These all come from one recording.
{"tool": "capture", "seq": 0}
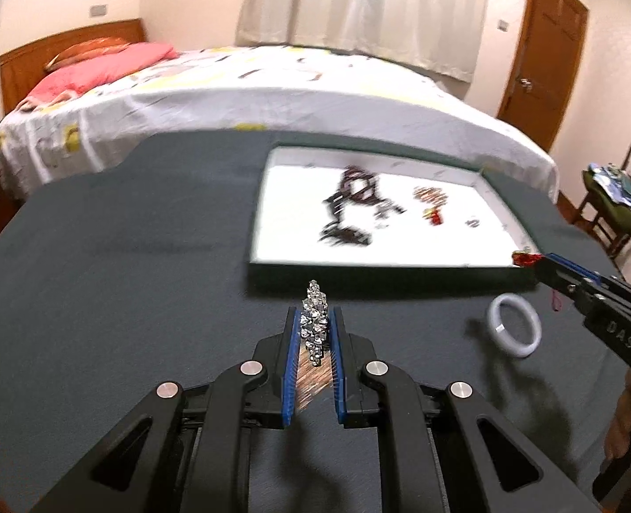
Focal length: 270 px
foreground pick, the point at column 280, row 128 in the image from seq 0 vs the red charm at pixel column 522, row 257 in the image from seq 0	red charm at pixel column 522, row 257 in the image from seq 0
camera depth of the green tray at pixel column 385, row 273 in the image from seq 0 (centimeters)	20.4
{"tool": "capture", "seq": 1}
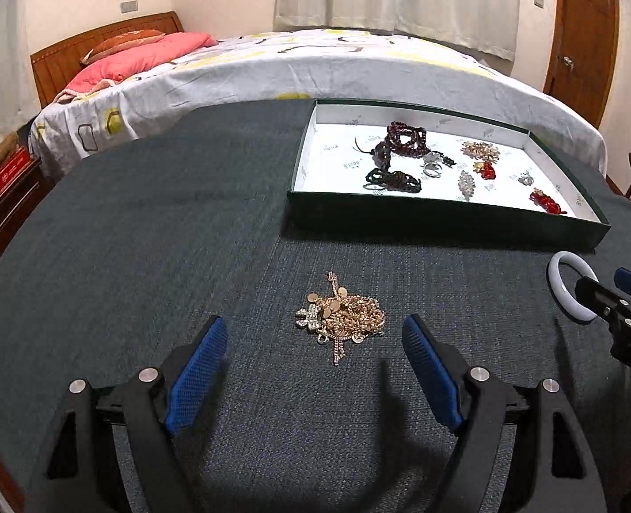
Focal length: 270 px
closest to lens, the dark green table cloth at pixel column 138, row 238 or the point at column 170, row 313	point at column 170, row 313
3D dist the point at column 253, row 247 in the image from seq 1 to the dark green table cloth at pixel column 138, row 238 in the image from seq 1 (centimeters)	10.8
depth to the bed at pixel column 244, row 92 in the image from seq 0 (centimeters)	47.1
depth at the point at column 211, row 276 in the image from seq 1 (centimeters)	17.2
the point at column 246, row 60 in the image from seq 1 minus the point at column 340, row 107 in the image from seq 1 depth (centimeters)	15.9
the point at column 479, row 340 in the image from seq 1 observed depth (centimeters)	13.6
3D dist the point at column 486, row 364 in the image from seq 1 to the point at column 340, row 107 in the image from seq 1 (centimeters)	31.6
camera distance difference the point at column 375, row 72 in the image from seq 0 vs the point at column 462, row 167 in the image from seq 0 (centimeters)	48.5
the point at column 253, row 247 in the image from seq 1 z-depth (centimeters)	18.8
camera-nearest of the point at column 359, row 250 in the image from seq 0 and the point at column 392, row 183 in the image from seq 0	point at column 359, row 250 in the image from seq 0
